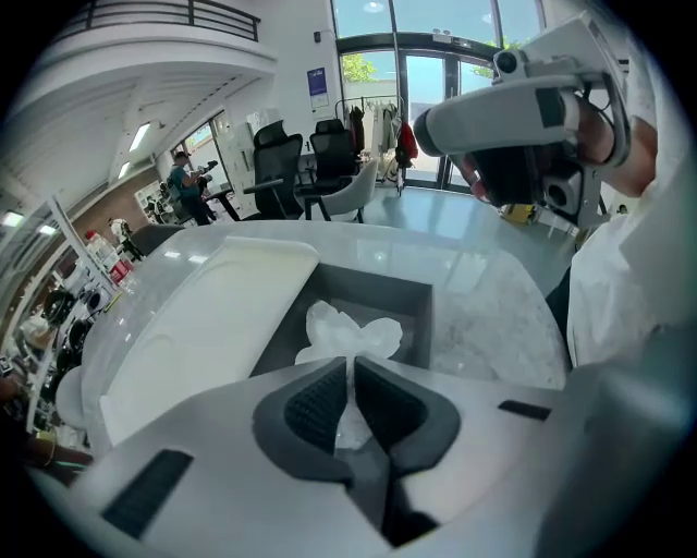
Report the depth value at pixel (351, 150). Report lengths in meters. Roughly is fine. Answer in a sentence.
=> In this image, the depth of pixel (351, 150) is roughly 1.7 m.
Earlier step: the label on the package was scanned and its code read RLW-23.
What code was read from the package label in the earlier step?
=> The code read from the package label was RLW-23.
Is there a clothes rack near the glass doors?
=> Yes, a rack with clothes hanging on it stands near the glass doors.
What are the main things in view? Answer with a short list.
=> table, open box, office chairs, clothes rack, glass doors, people, grippers
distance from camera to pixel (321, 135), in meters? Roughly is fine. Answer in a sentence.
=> The estimated depth of pixel (321, 135) from the camera is 1.6 m.
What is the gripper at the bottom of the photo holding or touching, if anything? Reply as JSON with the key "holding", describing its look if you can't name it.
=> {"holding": "a translucent whitish piece of material"}
